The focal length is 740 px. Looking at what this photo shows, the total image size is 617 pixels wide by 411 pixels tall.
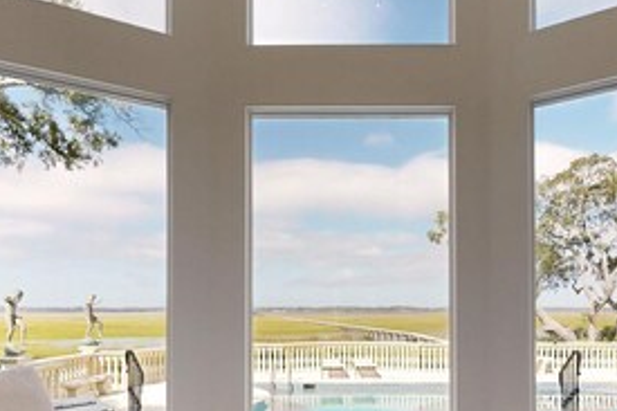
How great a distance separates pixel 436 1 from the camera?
5308mm

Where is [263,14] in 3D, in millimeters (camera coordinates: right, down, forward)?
(-320, -1409, 5400)

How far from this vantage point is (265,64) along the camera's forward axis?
5.33 metres

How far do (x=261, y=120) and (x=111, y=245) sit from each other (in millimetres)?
1362

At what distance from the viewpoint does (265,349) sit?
17.7ft

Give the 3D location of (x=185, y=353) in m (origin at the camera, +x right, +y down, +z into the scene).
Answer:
(-0.84, 1.01, 5.24)

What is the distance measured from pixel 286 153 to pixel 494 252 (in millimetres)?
1652

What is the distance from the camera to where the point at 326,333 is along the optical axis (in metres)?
5.41

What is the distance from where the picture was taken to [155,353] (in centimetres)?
524

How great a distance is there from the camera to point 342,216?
5.41 meters

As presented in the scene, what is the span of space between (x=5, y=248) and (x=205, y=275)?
1294mm

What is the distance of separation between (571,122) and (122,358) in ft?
11.3

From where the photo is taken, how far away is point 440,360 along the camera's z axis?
5.29 metres

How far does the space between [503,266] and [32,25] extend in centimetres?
348

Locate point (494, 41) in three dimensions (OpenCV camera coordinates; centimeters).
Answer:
(134, -118, 516)

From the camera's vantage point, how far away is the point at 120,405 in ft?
16.9

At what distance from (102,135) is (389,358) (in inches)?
99.9

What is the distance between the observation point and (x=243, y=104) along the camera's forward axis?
17.5 ft
